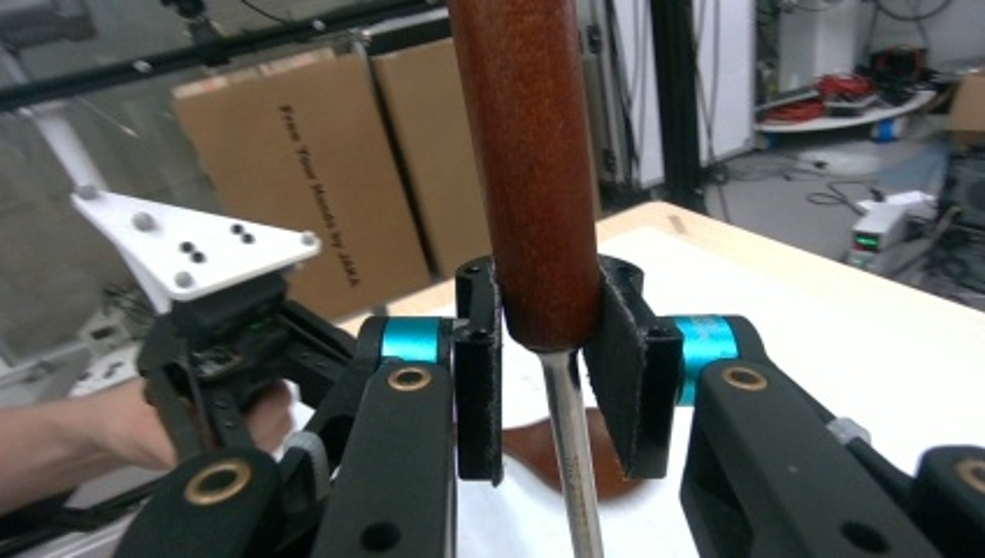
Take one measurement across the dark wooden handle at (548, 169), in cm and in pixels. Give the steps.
Real size ≈ 1.9 cm
Edges: (483, 178), (589, 165)
Size in pixels = √((589 - 483)² + (178 - 165)²) = 107 px
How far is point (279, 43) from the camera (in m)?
1.04
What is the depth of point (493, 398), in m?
0.08
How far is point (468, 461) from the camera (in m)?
0.09
